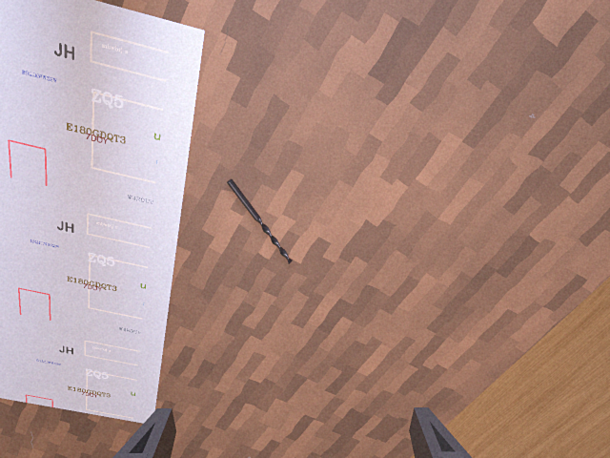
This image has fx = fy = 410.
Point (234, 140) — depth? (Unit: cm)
Roughly 23.0 cm.
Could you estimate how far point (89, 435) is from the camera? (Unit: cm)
Depth: 34.0 cm.
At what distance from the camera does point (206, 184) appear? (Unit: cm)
24.1 cm.
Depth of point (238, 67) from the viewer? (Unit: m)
Roughly 0.213 m from the viewpoint.
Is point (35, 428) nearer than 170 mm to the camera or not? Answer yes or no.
No
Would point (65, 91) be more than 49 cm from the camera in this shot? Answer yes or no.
No
